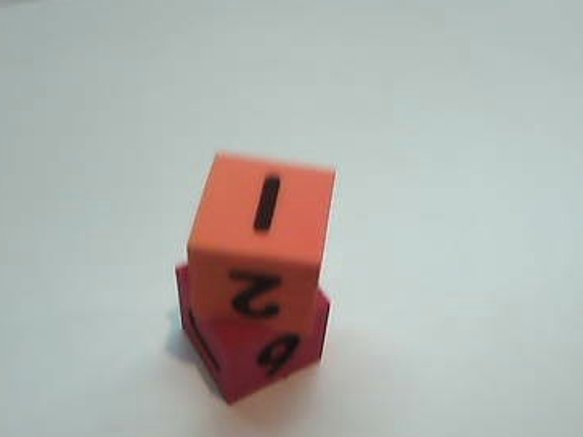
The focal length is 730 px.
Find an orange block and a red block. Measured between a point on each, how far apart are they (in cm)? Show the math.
Orange block: pixel (256, 240), depth: about 27.1 cm
Red block: pixel (246, 355), depth: about 31.1 cm
Gap in the image plane: about 5.0 cm
Depth gap = 31.1 - 27.1 = 4.0 cm
Straight-line distance = sqrt(gap in the image plane^2 + depth gap^2) = sqrt(5.0^2 + 4.0^2) = 6.4 cm
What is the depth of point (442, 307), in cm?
37.8
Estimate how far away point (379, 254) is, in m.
0.397
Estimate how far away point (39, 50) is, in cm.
48.9
